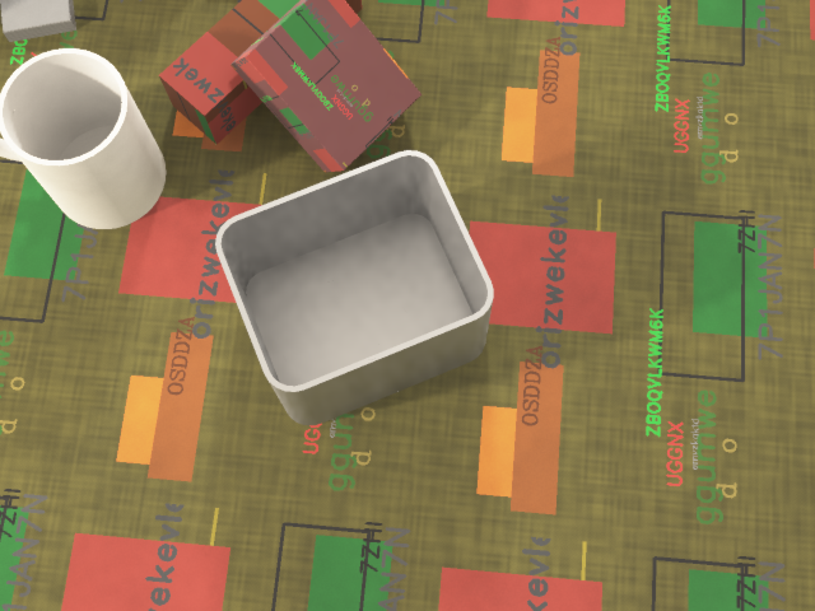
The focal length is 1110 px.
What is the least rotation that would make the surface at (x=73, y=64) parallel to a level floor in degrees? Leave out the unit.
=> 90
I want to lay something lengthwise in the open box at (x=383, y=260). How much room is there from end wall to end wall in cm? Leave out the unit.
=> 11.8
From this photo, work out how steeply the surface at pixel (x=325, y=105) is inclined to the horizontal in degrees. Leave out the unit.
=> 32
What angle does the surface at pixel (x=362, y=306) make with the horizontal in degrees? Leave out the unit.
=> 0
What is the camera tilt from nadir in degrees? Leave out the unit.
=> 18
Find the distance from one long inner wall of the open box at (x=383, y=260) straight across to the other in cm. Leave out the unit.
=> 9.5
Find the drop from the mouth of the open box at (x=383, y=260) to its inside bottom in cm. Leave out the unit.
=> 8.1
